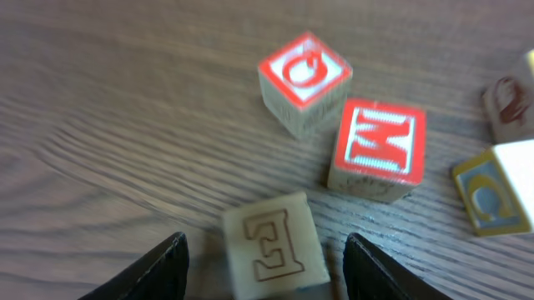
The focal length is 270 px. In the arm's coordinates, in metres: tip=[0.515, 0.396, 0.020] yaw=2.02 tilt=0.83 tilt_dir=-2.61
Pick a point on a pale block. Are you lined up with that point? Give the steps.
Pale block: at (273, 245)
Spot straight below the gripper: (264, 248)
Error right in the picture ≈ 0.004 m
Error up in the picture ≈ 0.000 m
Picture right, in the arm's axes = (cos(yaw), sin(yaw)) = (cos(2.02), sin(2.02)) = (-0.434, 0.901)
Picture up, in the arm's axes = (-sin(yaw), cos(yaw)) = (-0.901, -0.434)
Move = error right · picture right + error up · picture up = 0.004 · (-0.434, 0.901) + 0.000 · (-0.901, -0.434) = (-0.002, 0.004) m
Target = tip + move = (0.515, 0.396) + (-0.002, 0.004) = (0.513, 0.400) m
Length of the move = √((-0.002)² + 0.004²) = 0.004 m
Lined up (within 0.02 m)? 0.004 < 0.02, so yes
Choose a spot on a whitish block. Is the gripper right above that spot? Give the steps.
Whitish block: at (494, 178)
Spot straight below the gripper: (264, 248)
Error right in the picture ≈ 0.083 m
Error up in the picture ≈ 0.023 m
Picture right, in the arm's axes = (cos(yaw), sin(yaw)) = (cos(2.02), sin(2.02)) = (-0.434, 0.901)
Picture up, in the arm's axes = (-sin(yaw), cos(yaw)) = (-0.901, -0.434)
Move = error right · picture right + error up · picture up = 0.083 · (-0.434, 0.901) + 0.023 · (-0.901, -0.434) = (-0.057, 0.065) m
Target = tip + move = (0.515, 0.396) + (-0.057, 0.065) = (0.458, 0.461) m
Length of the move = √((-0.057)² + 0.065²) = 0.086 m
Lined up (within 0.02 m)? 0.086 ≥ 0.02, so no
